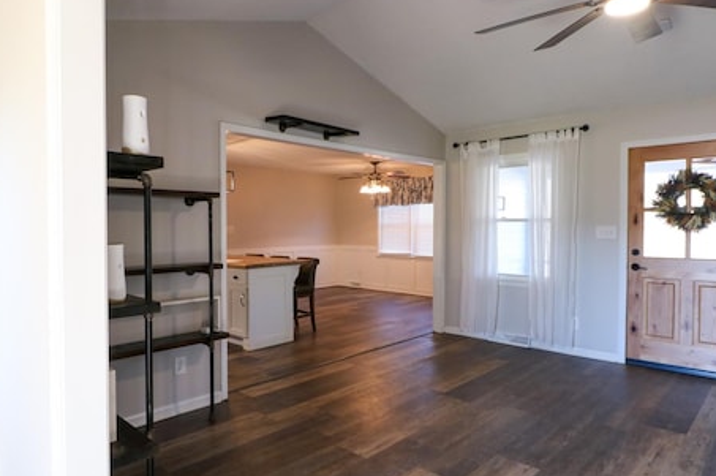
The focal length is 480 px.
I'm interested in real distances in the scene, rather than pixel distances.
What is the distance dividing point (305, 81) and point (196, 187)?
4.90 feet

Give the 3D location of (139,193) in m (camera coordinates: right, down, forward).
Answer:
(-1.37, -0.28, 2.83)

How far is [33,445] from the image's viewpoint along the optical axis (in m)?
1.46

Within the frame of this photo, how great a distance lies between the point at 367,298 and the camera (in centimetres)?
882

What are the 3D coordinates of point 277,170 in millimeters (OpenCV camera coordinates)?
(-1621, -1344, 9270)

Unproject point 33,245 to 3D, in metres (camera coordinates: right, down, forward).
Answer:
(-1.02, 0.02, 1.39)

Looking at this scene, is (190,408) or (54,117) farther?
(190,408)

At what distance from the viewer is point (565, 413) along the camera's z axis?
3602 mm

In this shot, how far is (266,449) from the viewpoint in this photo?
2.81 metres

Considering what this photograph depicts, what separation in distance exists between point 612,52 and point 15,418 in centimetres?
472

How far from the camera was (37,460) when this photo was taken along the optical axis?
143 cm

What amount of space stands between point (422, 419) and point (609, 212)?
2.99 metres

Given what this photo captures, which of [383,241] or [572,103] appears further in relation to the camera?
[383,241]

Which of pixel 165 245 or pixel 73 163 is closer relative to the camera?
pixel 73 163

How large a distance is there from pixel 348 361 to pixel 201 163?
8.01 feet

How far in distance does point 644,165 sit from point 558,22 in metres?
1.84

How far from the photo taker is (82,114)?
1.26 metres

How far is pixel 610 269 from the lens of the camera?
16.3ft

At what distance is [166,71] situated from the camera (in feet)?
10.4

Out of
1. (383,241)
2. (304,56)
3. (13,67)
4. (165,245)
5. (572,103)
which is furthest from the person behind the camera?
(383,241)

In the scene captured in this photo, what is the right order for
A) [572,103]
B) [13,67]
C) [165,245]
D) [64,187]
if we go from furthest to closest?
1. [572,103]
2. [165,245]
3. [13,67]
4. [64,187]

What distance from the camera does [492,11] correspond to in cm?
373

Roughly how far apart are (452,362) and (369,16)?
327 cm
